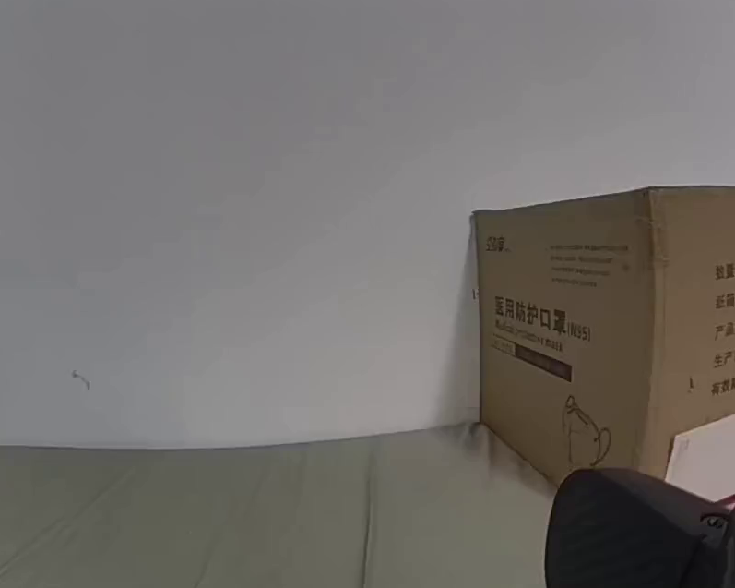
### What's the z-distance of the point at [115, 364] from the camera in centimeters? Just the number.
107.4

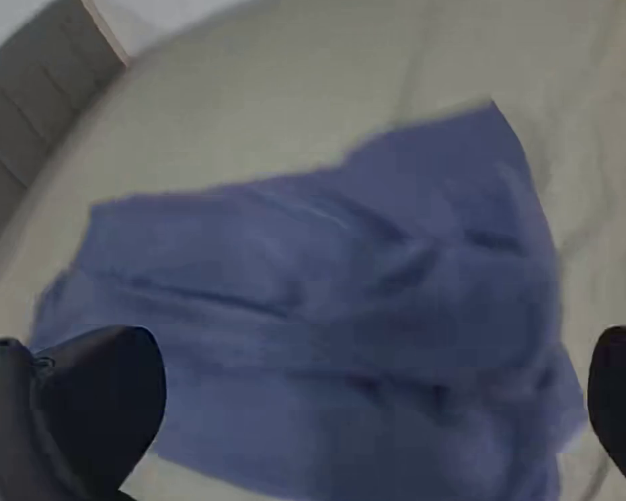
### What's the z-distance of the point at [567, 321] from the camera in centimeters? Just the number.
23.6

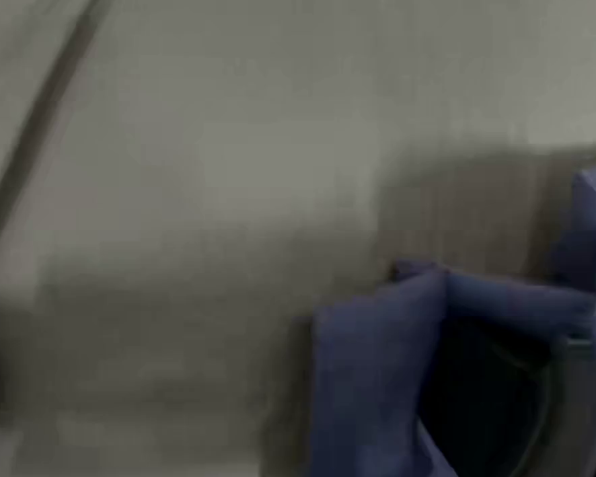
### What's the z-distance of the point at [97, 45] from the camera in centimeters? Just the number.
7.2

